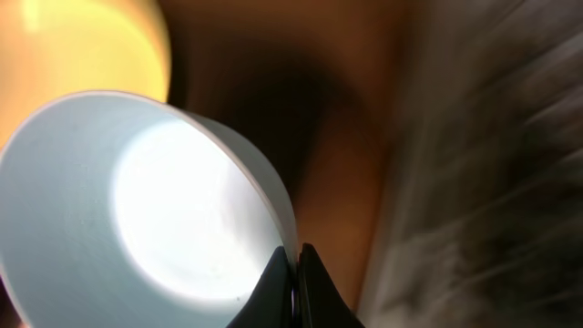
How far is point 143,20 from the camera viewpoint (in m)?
0.224

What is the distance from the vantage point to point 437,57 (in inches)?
9.31

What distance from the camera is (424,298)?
8.50 inches

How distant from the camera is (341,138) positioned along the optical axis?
23.0 centimetres

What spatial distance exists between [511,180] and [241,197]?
0.216 metres

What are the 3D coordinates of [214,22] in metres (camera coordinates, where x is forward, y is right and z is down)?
(0.240, -0.061, -0.114)

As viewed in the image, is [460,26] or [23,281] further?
[460,26]

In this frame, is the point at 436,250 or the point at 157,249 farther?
the point at 436,250

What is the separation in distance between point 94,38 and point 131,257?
7.45 inches

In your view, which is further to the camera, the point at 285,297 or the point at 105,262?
the point at 105,262

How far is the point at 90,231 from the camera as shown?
13.1 centimetres

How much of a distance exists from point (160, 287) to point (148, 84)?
15.7cm

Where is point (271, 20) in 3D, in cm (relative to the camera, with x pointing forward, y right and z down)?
(24.1, -1.5, -11.6)

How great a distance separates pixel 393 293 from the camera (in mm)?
217

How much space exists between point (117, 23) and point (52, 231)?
0.590 feet

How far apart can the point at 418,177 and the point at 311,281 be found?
0.184 metres

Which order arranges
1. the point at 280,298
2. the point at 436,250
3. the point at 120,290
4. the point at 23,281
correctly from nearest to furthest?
1. the point at 280,298
2. the point at 23,281
3. the point at 120,290
4. the point at 436,250

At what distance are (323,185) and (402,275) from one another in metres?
0.088

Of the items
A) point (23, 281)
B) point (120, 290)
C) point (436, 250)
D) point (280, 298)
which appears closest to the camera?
point (280, 298)

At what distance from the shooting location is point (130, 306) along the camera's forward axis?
0.427 feet

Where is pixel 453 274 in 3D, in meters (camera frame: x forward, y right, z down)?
(0.218, 0.122, 0.083)

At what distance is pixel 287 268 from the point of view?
0.077m

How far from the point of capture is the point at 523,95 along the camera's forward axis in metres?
0.233
